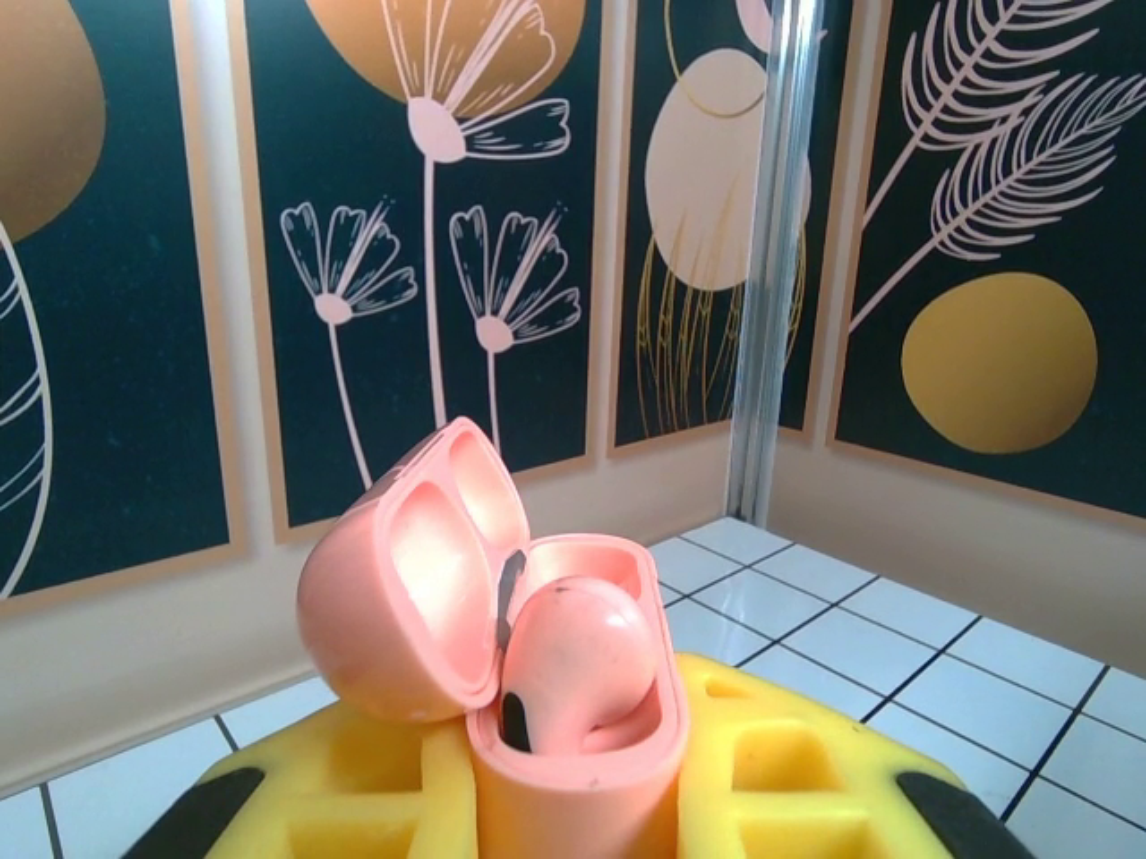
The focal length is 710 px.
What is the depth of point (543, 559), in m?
0.104
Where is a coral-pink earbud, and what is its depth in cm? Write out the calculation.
Pixel: (579, 670)
Endpoints: (504, 665), (654, 665)
Size in pixels = 654 - 504 = 150 px
Real size ≈ 1.4 cm
Depth = focal length * real size / size in pixels = 710 * 1.4 / 150 = 6.6 cm
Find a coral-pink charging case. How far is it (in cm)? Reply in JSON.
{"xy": [400, 607], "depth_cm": 5.8}
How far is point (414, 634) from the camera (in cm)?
5.8
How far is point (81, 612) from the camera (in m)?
0.460
